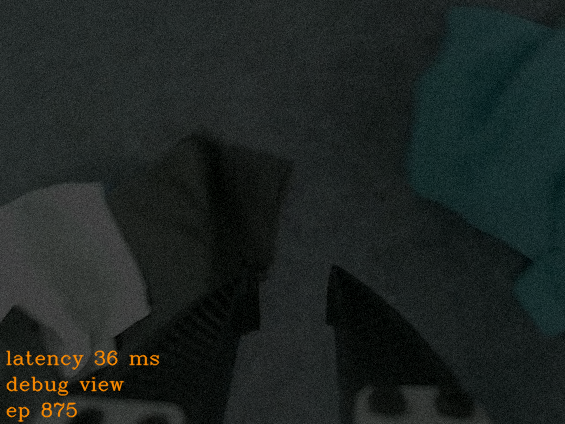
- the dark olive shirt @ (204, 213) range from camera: 23.7 centimetres.
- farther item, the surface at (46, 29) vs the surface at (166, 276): The surface at (46, 29).
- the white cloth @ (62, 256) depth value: 22.5 centimetres.
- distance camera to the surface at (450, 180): 25.4 centimetres.
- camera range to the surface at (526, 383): 24.7 centimetres.
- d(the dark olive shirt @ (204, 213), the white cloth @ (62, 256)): 8.2 centimetres.
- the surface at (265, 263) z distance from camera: 26.7 centimetres.
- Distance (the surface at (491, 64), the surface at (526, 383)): 20.1 centimetres.
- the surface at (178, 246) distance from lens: 23.2 centimetres.
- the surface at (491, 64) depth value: 25.3 centimetres.
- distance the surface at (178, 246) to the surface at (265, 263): 6.2 centimetres.
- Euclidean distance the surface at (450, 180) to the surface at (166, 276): 18.5 centimetres.
